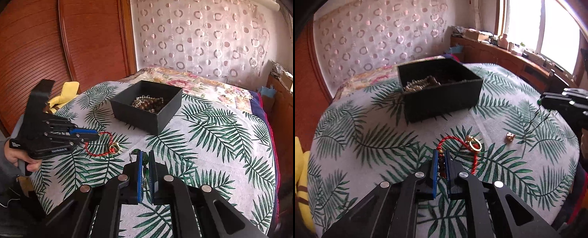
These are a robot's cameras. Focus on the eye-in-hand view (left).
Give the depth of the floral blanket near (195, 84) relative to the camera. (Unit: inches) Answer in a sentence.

The distance from the camera to the floral blanket near (195, 84) is 43.9 in.

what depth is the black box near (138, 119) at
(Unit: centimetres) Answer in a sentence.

Seen from the camera, the black box near (138, 119) lies at a depth of 24.5 cm.

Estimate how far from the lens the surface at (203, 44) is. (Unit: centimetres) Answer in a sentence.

In camera coordinates, the surface at (203, 44) has a depth of 148.3 cm.

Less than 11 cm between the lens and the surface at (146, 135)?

No.

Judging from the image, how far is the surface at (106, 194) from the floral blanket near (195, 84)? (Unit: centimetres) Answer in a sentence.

A straight line from the surface at (106, 194) to the floral blanket near (195, 84) would be 124.1 cm long.

